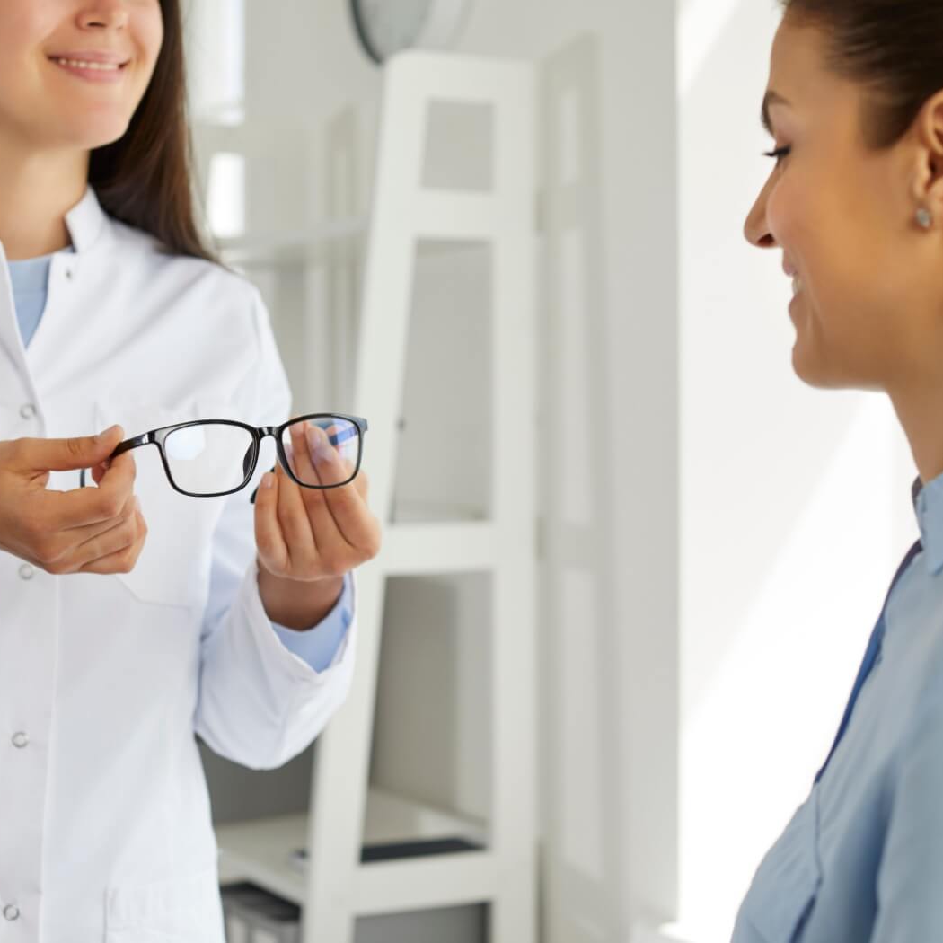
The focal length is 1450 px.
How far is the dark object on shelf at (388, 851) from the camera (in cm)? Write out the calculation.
Edge pixels: (295, 859), (482, 842)
True span ≈ 30.7 cm
Span in the image = sqrt((482 - 295)^2 + (859 - 842)^2) = 188 px
Depth = focal length * true span / span in the image = 1450 * 30.7 / 188 = 236.8 cm
